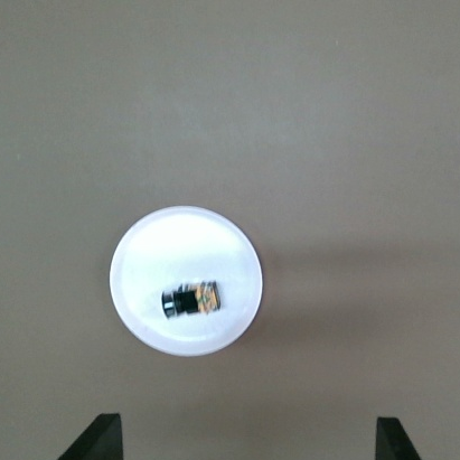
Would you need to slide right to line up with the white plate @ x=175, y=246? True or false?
false
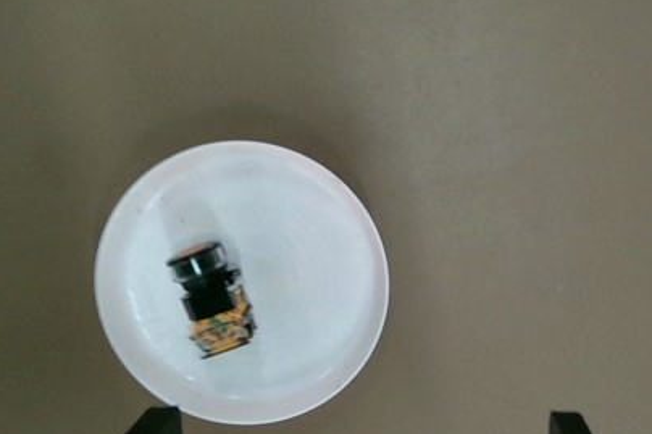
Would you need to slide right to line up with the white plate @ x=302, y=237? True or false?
false
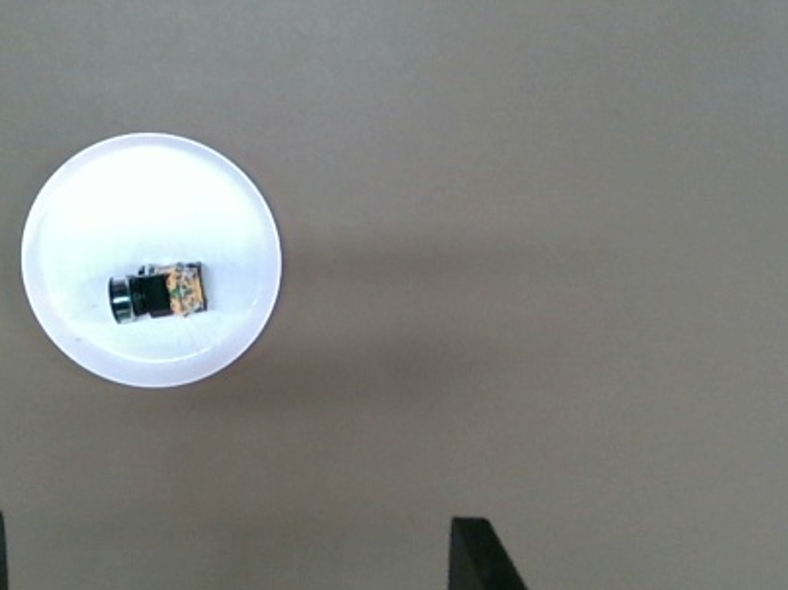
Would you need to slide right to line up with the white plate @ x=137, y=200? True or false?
false
